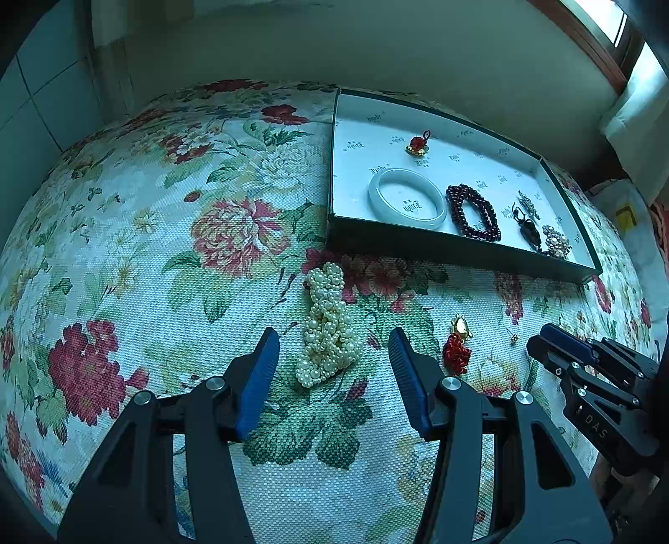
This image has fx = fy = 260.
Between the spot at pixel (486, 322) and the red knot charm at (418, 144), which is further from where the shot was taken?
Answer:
red knot charm at (418, 144)
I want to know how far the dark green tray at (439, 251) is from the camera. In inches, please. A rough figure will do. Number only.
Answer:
7
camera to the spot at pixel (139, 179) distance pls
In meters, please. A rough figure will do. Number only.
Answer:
0.19
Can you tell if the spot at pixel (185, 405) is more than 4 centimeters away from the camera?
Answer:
Yep.
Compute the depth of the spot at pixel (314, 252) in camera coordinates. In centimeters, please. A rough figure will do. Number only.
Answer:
17
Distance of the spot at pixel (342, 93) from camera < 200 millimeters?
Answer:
Nope.
